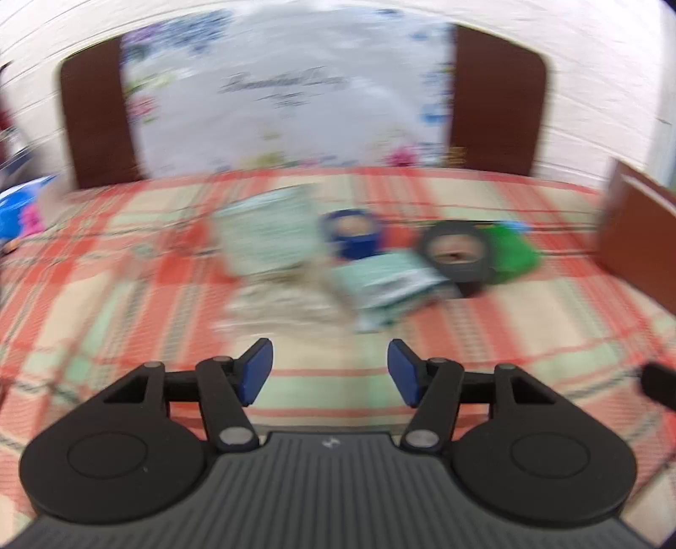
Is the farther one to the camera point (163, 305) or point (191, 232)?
point (191, 232)

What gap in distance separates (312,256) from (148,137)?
0.374 meters

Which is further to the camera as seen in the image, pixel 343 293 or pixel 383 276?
pixel 343 293

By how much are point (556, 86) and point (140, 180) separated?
758 millimetres

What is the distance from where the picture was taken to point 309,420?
156 mm

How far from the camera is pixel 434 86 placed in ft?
1.277

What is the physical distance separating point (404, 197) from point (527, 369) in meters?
0.242

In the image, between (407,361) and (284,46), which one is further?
(284,46)

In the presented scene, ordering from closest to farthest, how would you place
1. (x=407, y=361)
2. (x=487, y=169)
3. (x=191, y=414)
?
(x=407, y=361) → (x=191, y=414) → (x=487, y=169)

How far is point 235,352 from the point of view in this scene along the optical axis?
7.52 inches

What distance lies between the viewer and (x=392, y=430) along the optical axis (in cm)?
15.0

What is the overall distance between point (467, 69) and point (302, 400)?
48.5cm

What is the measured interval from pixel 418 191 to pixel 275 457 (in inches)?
14.51

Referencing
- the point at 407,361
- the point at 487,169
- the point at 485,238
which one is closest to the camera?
the point at 407,361

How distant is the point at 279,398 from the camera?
16.6cm

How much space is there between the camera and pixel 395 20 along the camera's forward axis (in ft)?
1.073

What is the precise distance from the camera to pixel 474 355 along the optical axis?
0.621 feet

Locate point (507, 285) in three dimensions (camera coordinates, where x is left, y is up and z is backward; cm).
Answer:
(-15.7, -1.1, -24.6)

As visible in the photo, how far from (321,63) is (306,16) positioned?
75 mm

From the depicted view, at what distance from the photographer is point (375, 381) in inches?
6.91

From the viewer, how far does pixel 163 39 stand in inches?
12.17

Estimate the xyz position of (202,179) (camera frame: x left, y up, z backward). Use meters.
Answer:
(0.179, 0.131, -0.407)

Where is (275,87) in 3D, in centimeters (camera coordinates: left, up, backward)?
(7.3, 25.6, -37.8)
